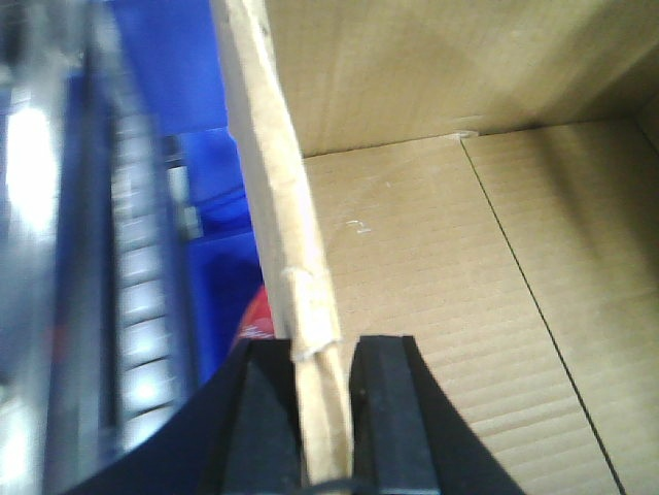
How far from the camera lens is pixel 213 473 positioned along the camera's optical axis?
0.067 m

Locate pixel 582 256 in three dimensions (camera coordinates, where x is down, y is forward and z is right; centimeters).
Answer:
(2.1, 34.2, 17.7)

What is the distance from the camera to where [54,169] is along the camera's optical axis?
17.79 inches

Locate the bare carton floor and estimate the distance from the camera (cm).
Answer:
[453,267], 33.3 cm

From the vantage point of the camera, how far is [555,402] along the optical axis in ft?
0.986

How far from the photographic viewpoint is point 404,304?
0.320 meters

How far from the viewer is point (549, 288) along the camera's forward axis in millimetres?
331

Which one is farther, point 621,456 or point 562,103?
point 562,103

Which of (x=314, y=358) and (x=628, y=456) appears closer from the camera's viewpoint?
(x=314, y=358)

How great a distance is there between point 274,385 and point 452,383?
241 mm

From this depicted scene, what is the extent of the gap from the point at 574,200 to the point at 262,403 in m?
0.340

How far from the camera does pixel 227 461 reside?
0.072m

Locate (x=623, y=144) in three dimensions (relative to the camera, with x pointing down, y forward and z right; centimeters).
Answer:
(-6.0, 38.2, 22.9)

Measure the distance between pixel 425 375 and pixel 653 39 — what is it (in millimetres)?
316

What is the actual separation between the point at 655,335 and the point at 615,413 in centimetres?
5.9

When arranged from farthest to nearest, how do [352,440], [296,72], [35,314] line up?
1. [35,314]
2. [296,72]
3. [352,440]

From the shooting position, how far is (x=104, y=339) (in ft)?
1.165

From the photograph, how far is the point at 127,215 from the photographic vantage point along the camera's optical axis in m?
0.424
